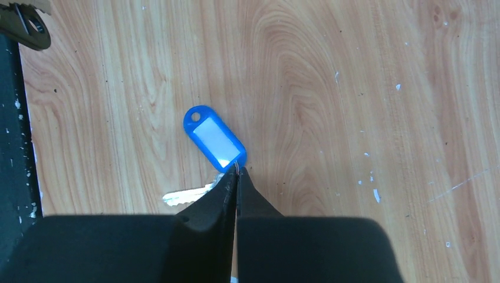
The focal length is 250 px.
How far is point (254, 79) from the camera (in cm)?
16.1
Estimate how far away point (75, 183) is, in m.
0.160
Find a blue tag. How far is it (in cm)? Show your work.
Location: (217, 142)
Endpoints: (189, 109), (233, 162)
Apparent span = sqrt((233 - 189)^2 + (162 - 109)^2) = 69 px
Physical span: about 4.3 cm
Distance = focal length * physical span / apparent span = 250 * 4.3 / 69 = 15.6 cm
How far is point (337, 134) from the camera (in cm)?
16.0
